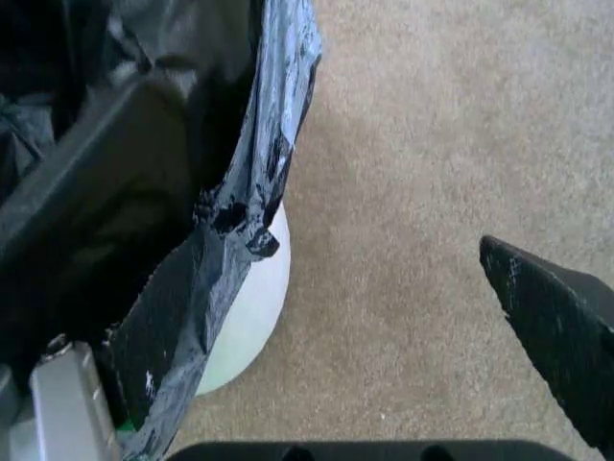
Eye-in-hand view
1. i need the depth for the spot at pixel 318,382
about 30.3 centimetres
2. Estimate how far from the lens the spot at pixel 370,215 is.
about 34.4 centimetres
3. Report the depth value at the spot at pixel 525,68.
about 36.9 centimetres
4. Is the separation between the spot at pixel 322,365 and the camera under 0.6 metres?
yes
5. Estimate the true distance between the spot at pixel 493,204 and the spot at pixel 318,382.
about 23.1 centimetres
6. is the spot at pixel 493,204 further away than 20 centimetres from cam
yes
